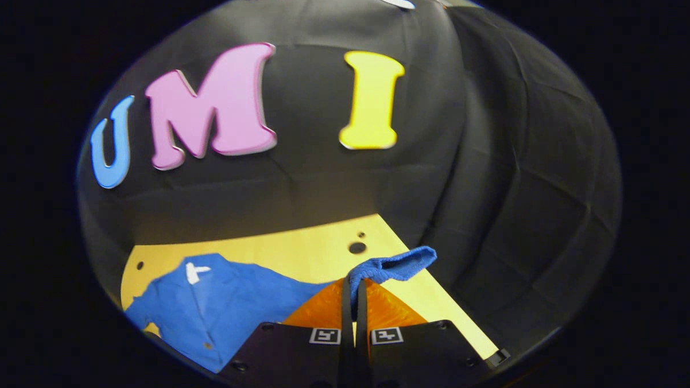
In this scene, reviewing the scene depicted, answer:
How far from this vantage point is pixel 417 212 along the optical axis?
695mm

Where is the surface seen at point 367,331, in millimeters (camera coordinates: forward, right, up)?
(66, 11, -76)

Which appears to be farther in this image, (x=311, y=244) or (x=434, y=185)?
(x=434, y=185)

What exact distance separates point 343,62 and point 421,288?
0.603 meters

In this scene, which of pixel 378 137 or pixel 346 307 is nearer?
pixel 346 307

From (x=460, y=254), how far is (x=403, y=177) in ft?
1.503

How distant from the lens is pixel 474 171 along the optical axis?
547 mm

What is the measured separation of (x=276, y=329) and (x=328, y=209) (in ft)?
1.649

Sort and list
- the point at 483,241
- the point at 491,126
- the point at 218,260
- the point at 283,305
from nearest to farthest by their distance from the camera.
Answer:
the point at 283,305
the point at 218,260
the point at 491,126
the point at 483,241

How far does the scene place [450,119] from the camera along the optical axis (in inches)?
19.64

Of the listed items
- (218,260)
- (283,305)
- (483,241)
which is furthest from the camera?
(483,241)

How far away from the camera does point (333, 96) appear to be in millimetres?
355

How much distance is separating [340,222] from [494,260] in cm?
61.6

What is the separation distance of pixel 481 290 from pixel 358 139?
2.627ft

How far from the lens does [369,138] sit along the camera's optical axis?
1.476 ft

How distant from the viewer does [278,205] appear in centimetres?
49.3

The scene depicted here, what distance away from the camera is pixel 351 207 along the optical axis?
0.590m

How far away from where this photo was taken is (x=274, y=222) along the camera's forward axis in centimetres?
52.7

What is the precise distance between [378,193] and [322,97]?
1.221ft

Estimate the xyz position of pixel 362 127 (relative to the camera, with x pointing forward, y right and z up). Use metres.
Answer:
(0.426, 0.043, 0.186)

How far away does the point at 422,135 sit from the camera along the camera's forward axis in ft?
1.651

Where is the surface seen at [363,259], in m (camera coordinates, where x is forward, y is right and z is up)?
(0.448, 0.047, -0.193)

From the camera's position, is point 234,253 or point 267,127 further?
point 234,253
